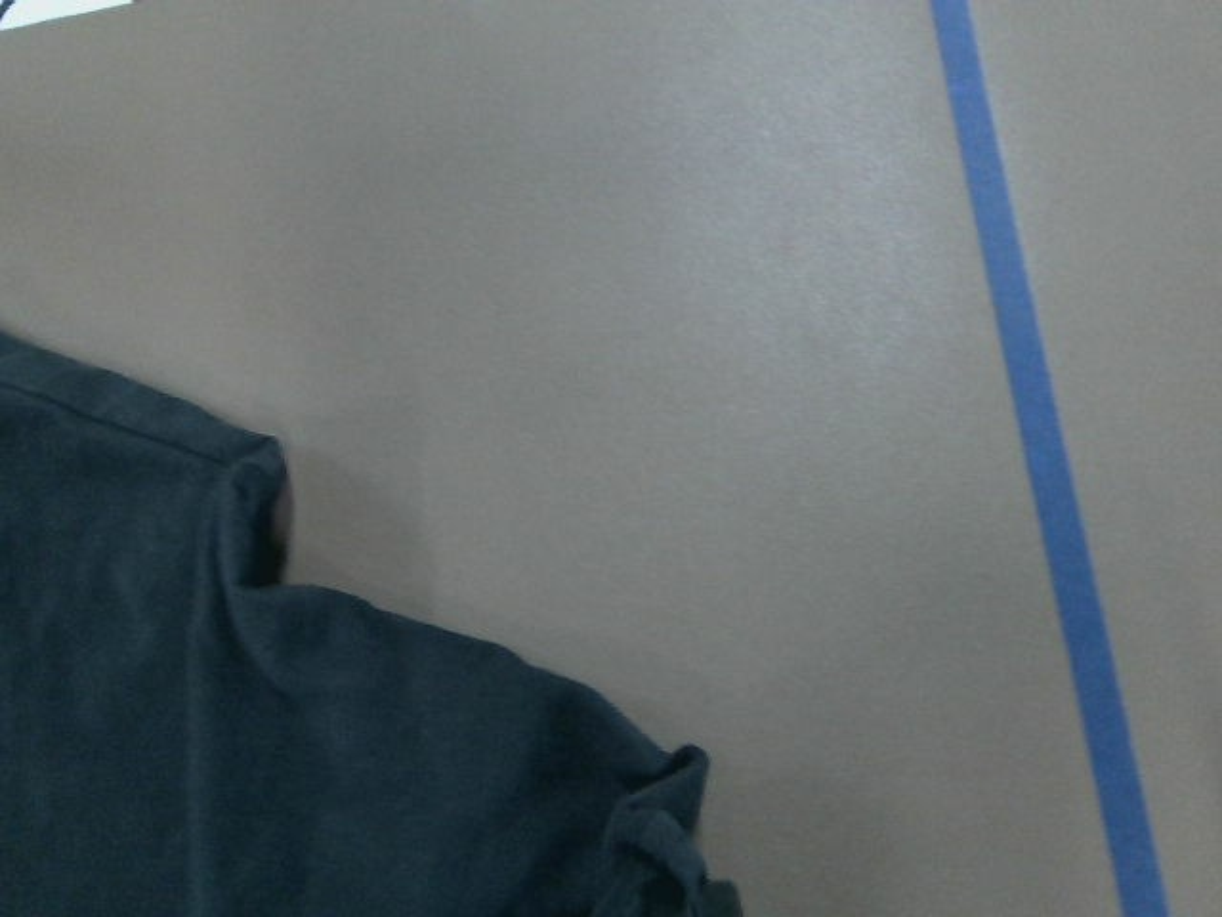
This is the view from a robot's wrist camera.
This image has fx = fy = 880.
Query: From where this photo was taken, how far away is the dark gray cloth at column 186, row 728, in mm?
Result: Looks like 230 mm.
